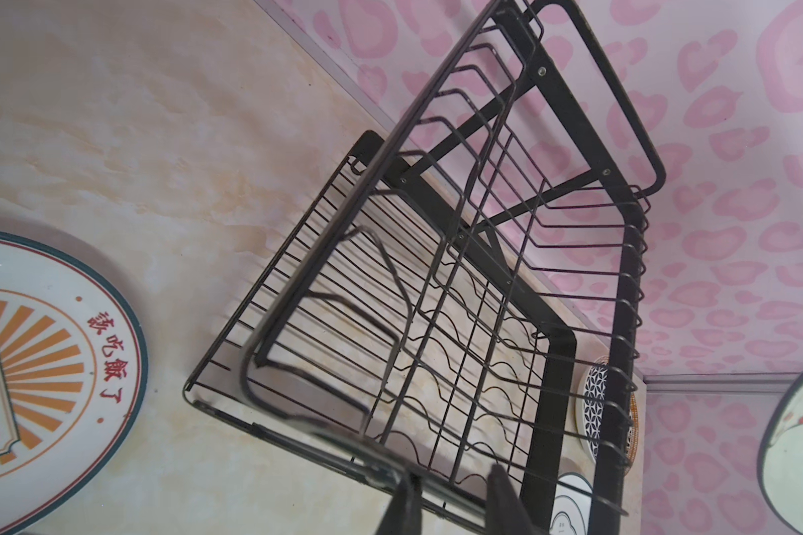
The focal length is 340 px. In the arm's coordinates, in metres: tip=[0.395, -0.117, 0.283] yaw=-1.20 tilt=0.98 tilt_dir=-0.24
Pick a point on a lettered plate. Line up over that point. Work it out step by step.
Lettered plate: at (63, 343)
Spot straight below the gripper: (400, 469)
Gap right in the picture ~ -0.121 m
Gap up in the picture ~ 0.055 m
Picture right, in the arm's axes = (cos(yaw), sin(yaw)) = (cos(-1.20), sin(-1.20)) = (0.362, -0.932)
Picture up, in the arm's axes = (-sin(yaw), cos(yaw)) = (0.932, 0.362)
Move = gap right * picture right + gap up * picture up = -0.121 * (0.362, -0.932) + 0.055 * (0.932, 0.362) = (0.007, 0.133) m
New position = tip + move = (0.395, -0.117) + (0.007, 0.133) = (0.402, 0.016) m
Distance to move = sqrt(0.007**2 + 0.133**2) = 0.133 m
Lined up to begin with (within 0.02 m)? 0.133 >= 0.02, so no
